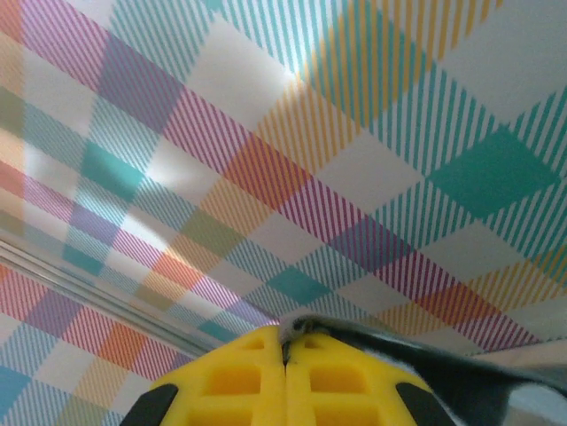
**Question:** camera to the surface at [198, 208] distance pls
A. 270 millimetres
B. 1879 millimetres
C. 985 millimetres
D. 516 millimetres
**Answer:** D

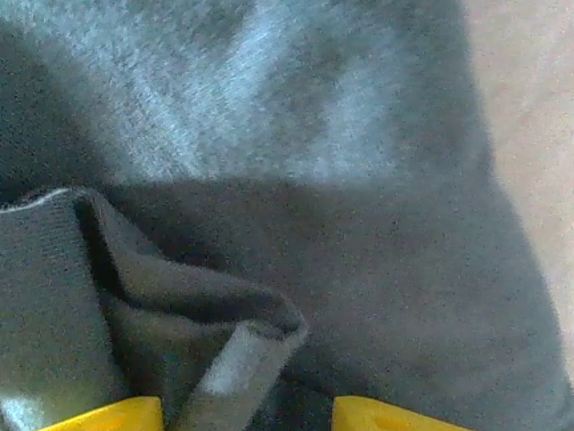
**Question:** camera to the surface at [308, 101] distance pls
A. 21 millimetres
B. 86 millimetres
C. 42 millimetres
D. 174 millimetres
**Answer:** B

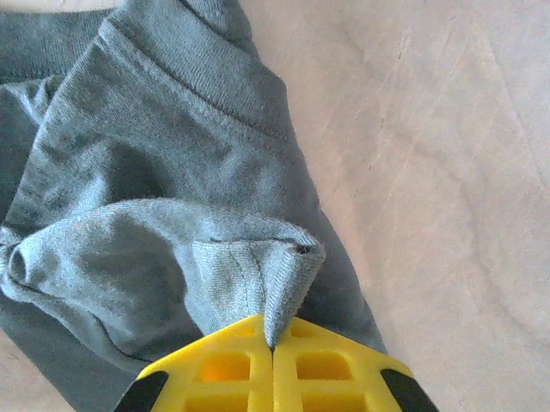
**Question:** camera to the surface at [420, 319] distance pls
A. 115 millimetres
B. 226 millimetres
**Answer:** B

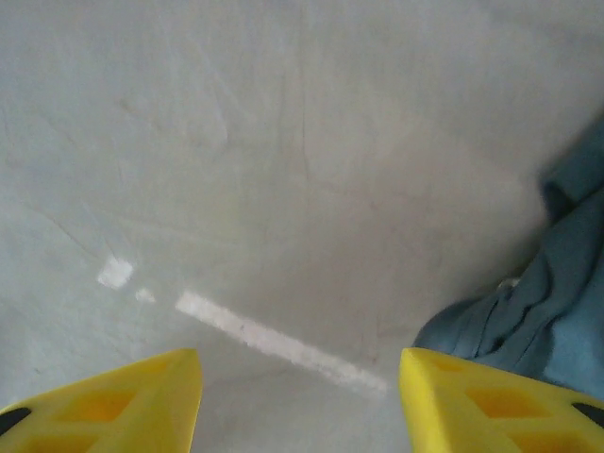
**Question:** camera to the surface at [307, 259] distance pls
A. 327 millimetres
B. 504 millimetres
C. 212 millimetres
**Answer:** C

